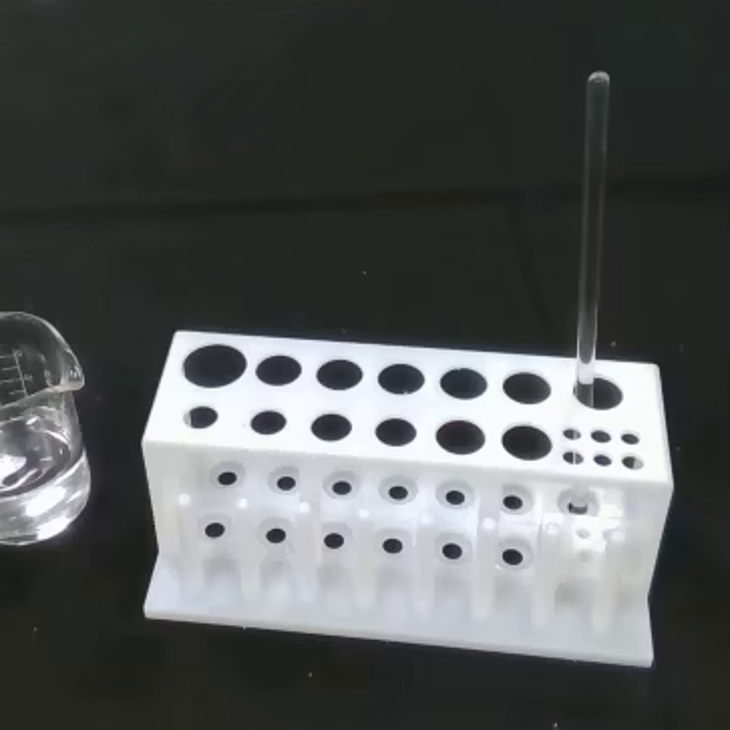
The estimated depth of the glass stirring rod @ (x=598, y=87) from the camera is 46.1 cm.
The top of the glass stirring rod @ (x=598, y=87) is 24.8 cm above the table.
